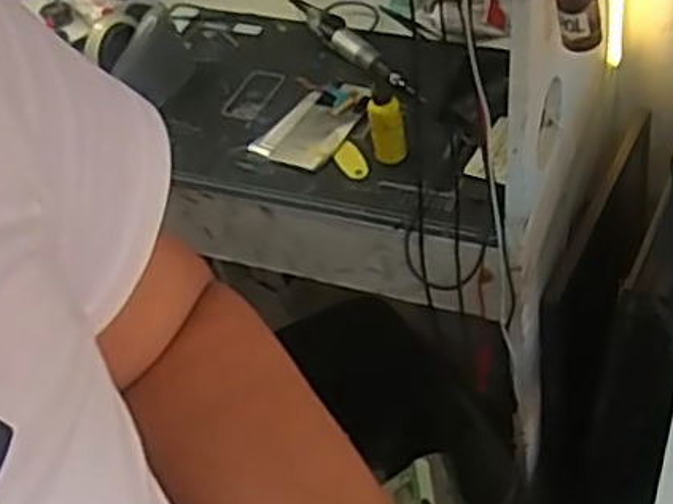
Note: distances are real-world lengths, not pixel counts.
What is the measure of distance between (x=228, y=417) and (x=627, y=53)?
101.9cm

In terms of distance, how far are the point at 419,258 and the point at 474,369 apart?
214 mm

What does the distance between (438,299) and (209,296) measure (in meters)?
0.577

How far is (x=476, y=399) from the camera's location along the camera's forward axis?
3.597 ft

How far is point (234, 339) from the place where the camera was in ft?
1.330

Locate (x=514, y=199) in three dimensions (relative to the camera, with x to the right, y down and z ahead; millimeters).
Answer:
(178, -52, 869)

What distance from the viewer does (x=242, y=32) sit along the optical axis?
1247 millimetres

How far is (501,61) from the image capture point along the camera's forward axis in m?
1.095

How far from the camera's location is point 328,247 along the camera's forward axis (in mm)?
1003

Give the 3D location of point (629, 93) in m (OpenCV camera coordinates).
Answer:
(0.424, -0.231, 1.232)

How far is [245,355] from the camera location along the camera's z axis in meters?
0.399

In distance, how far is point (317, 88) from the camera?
3.641ft

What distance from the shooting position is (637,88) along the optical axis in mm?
1229

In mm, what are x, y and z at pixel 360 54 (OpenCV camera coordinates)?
(32, -250, 1125)

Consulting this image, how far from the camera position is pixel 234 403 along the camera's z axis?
37.7 centimetres

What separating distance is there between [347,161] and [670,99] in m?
0.511
